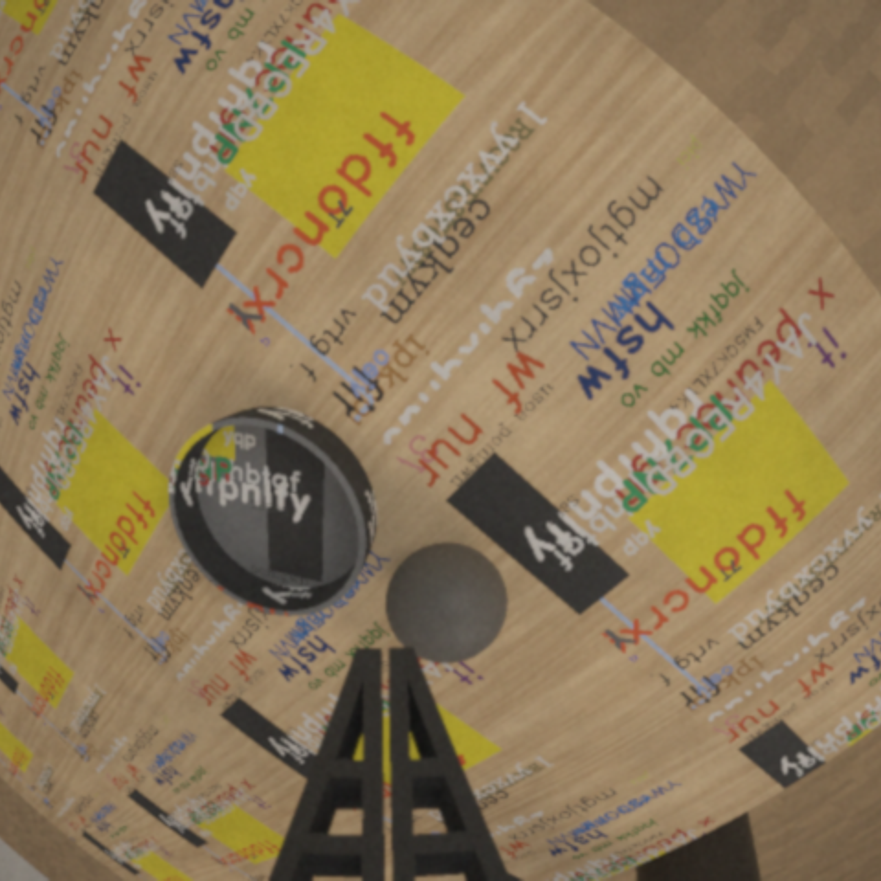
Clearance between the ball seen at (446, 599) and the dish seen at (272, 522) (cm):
1.1
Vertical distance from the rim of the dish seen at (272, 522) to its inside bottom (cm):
1.6
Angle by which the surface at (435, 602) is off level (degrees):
35
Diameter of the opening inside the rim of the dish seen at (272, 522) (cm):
7.7
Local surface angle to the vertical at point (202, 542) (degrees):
4
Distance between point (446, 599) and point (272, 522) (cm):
8.4
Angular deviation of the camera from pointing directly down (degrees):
22
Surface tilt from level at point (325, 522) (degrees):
0
